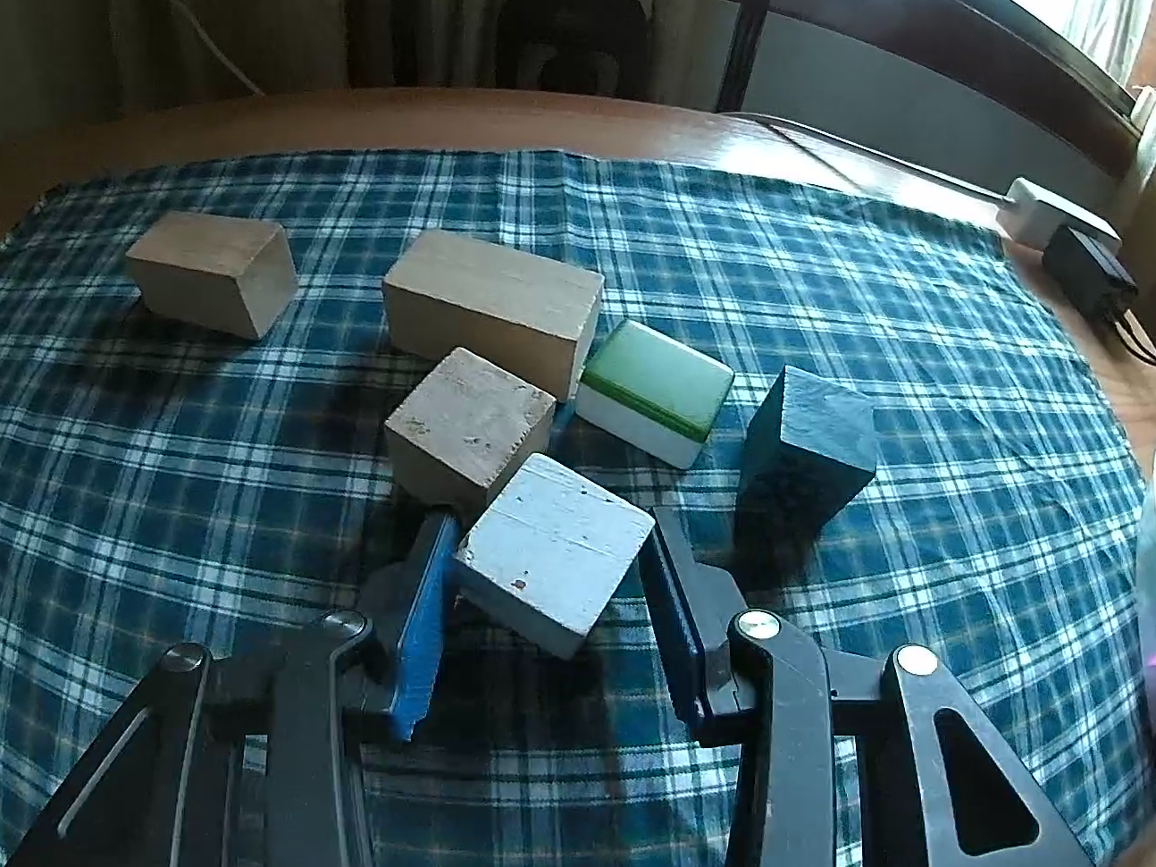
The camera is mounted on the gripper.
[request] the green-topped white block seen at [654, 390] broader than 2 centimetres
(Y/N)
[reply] Y
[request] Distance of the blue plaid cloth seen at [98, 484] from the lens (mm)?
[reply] 127 millimetres
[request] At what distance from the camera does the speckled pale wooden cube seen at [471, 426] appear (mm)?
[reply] 123 millimetres
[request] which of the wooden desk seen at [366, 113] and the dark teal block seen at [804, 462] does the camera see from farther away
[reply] the wooden desk
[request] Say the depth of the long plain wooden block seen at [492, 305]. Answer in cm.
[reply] 15.0 centimetres
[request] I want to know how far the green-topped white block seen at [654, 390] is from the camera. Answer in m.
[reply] 0.147 metres
